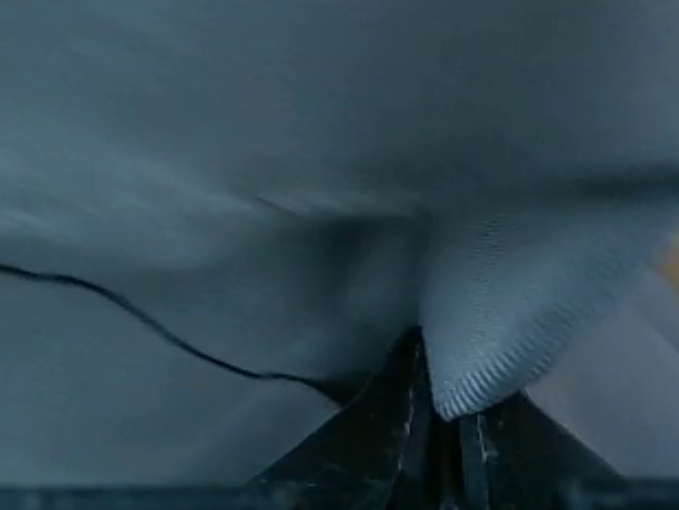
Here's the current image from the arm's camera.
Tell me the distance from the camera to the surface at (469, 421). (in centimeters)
9.9 cm.
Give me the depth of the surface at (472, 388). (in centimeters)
10.7 cm.
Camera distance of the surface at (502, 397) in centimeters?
10.6 cm.
